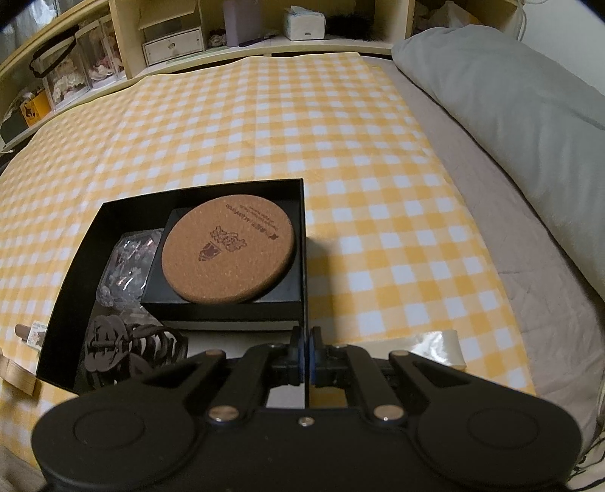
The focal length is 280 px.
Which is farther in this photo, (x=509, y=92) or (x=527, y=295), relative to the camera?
(x=509, y=92)

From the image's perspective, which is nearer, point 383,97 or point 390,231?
point 390,231

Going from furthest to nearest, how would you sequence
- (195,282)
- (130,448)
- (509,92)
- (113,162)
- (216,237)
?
(113,162)
(509,92)
(216,237)
(195,282)
(130,448)

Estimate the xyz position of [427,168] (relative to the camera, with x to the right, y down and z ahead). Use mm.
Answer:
(145, -114, 309)

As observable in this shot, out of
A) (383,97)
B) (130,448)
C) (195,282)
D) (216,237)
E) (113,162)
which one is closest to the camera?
(130,448)

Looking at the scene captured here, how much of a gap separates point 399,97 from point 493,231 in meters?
0.300

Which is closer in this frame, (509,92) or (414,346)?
(414,346)

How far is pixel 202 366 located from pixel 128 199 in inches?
8.19

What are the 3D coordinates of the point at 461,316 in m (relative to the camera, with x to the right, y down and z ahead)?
(0.128, 0.046, 0.208)

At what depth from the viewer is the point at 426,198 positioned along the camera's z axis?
283mm

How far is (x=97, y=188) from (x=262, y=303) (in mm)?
343

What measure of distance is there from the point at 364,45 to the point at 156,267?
67.3 cm

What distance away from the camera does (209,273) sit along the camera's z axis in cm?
17.0

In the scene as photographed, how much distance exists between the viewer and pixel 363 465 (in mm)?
40

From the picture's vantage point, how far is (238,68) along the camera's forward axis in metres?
0.472

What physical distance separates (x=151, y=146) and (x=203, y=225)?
27.4cm

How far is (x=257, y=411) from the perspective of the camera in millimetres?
55

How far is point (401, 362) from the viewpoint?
0.080 meters

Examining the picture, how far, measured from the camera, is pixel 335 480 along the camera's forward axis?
3.7 centimetres

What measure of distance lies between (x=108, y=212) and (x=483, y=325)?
0.354 m

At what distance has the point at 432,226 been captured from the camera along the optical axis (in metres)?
0.263

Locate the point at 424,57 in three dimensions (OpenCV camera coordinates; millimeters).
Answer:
(222, -393, 402)

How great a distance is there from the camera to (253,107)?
0.386 metres
